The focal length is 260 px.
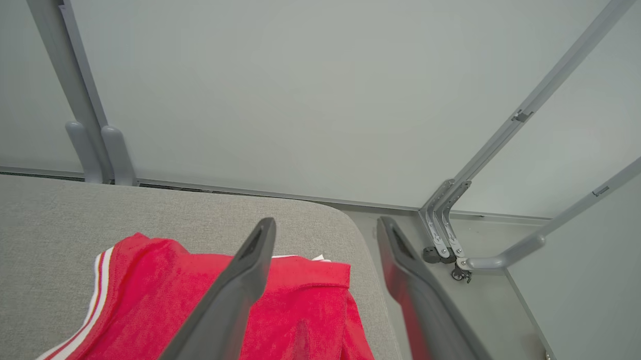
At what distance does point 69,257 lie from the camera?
244 mm

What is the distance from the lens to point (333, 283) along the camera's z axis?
255mm

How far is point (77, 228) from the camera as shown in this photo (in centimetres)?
27.0

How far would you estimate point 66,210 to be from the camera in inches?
11.23

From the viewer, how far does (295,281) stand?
244 mm

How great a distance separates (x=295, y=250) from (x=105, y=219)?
0.222 m

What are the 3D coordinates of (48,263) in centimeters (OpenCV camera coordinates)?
(-26.7, 8.1, 23.5)

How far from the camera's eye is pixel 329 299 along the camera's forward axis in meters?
0.241

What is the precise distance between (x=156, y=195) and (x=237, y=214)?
107mm

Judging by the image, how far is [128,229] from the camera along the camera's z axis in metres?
0.285

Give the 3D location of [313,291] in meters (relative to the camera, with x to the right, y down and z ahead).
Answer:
(-0.007, 0.110, 0.244)

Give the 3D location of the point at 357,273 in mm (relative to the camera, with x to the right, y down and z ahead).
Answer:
(45, 114, 304)

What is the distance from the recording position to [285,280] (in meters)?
0.242

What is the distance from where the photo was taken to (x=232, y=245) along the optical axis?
0.302m

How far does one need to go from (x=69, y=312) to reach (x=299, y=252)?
0.226 meters

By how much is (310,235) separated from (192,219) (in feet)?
0.497
